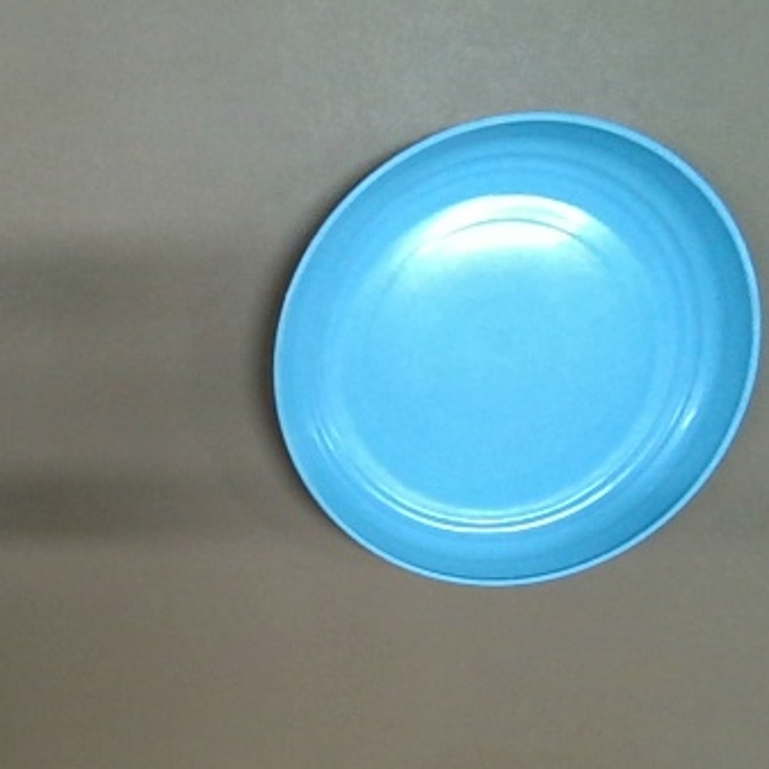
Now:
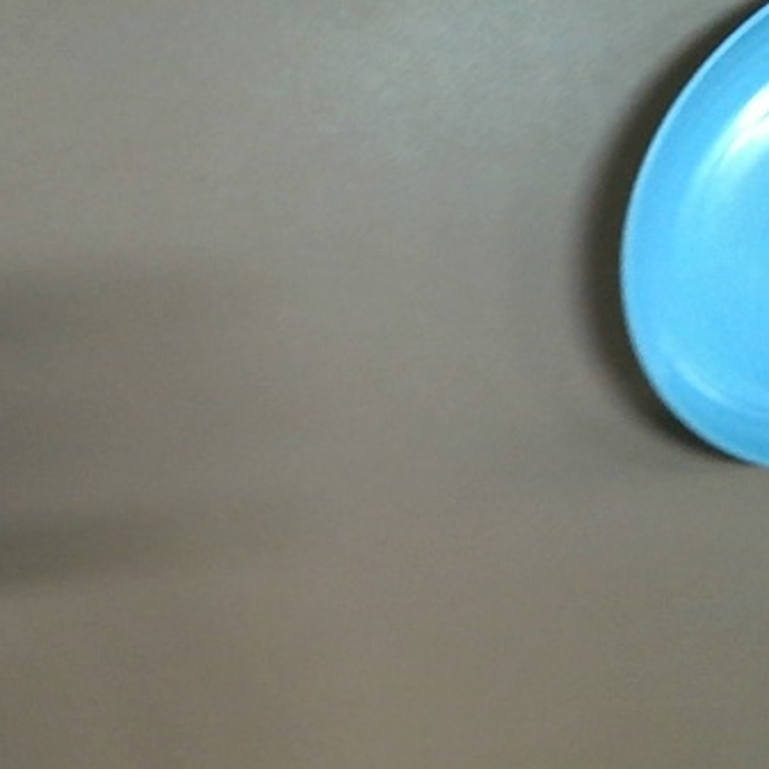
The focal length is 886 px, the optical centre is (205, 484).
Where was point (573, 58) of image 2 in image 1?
[253, 169]
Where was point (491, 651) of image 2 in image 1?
[172, 706]
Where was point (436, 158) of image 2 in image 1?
[124, 244]
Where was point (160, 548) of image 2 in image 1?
out of view
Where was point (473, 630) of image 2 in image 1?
[155, 684]
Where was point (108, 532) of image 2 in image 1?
out of view
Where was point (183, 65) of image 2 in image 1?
out of view
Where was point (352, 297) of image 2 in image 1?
[44, 362]
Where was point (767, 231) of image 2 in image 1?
[430, 352]
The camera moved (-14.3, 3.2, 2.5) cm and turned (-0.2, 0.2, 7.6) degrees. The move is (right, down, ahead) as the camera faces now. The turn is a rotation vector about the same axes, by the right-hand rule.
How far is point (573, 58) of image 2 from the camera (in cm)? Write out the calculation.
Same point in image 1: (253, 169)
Lens distortion: small
With the camera's turn undone = (253, 169) rotated by (0.2, -0.2, -7.6) degrees = (208, 162)
Disparity in x = 208 − 573 = -365 px
Pixels from centre = 208 − 205 = 3 px
Depth = (focal length × move right − pixels from centre × move ahead) ÷ disparity = (886 × (-14.3) − 3 × 2.5) ÷ (-365) = (-12669.8 − 7.5) ÷ (-365) = -12677.3 ÷ (-365) = 34.7 cm
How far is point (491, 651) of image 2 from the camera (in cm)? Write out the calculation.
Same point in image 1: (172, 706)
Lens distortion: small
With the camera's turn undone = (172, 706) rotated by (0.2, -0.2, -7.6) degrees = (198, 705)
Disparity in x = 198 − 491 = -293 px
Pixels from centre = 198 − 205 = -7 px
Depth = (focal length × move right − pixels from centre × move ahead) ÷ disparity = (886 × (-14.3) − (-7) × 2.5) ÷ (-293) = (-12669.8 − (-17.5)) ÷ (-293) = -12652.3 ÷ (-293) = 43.2 cm
